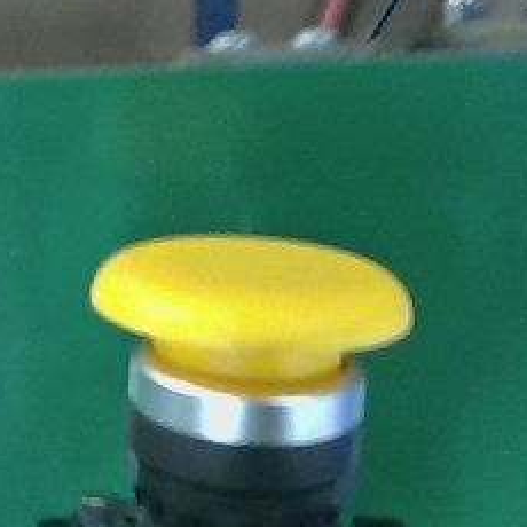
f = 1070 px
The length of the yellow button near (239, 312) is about 0.042 m.
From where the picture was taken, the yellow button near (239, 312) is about 0.133 m away.
